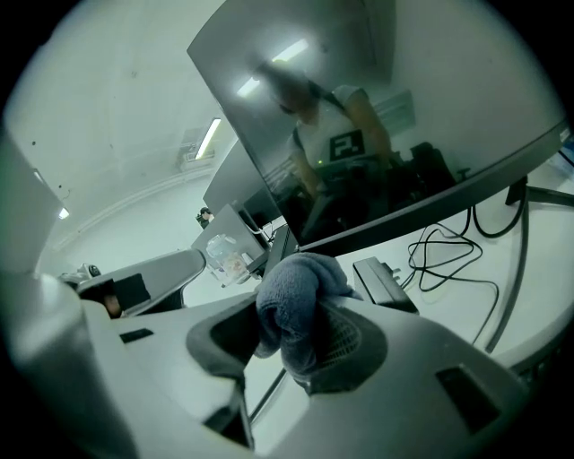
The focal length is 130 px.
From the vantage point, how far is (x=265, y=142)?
0.104 m

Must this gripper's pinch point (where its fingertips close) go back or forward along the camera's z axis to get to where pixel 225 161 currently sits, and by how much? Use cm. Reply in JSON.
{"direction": "forward", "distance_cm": 45.3}

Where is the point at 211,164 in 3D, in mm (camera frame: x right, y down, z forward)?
(-2263, -1886, 3580)

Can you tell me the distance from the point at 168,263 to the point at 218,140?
4.101m

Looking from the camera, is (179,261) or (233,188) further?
(233,188)

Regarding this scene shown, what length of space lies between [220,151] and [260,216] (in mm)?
3698

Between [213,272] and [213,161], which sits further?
[213,161]

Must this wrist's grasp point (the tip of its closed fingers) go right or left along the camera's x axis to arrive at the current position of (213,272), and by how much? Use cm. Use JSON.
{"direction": "left", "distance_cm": 35.1}

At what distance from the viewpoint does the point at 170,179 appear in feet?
8.698

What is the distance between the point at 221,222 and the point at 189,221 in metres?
3.446

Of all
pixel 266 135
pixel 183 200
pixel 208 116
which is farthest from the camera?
pixel 183 200

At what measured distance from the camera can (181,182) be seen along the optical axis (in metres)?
2.997

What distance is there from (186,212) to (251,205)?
11.576ft

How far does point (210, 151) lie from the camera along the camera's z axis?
3.254 m

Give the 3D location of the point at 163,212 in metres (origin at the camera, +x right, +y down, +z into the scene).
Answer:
(-3.022, -0.364, 2.661)

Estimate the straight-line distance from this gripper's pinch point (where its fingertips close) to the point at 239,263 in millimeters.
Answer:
366

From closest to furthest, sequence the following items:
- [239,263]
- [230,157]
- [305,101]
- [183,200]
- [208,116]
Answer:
[305,101] → [239,263] → [230,157] → [208,116] → [183,200]

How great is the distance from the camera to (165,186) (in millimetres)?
2611

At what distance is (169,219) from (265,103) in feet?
12.844

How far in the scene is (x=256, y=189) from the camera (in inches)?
21.51

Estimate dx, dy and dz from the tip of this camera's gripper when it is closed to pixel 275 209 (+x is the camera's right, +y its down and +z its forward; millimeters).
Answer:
(-34, -123, 431)

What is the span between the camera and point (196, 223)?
10.670 ft

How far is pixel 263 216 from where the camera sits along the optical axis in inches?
22.75

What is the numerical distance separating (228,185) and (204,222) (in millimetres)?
3379

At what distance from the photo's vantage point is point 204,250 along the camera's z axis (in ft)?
2.730

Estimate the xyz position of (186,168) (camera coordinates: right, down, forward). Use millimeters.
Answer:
(-2668, -1569, 2965)

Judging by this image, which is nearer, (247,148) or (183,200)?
(247,148)
